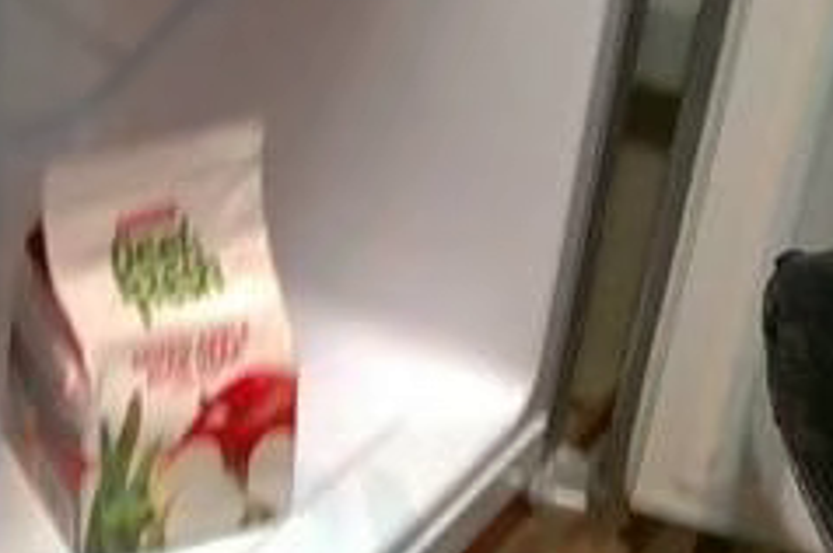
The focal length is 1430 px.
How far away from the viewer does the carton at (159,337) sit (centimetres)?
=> around 38.6 centimetres
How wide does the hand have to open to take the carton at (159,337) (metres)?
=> around 0.084 metres
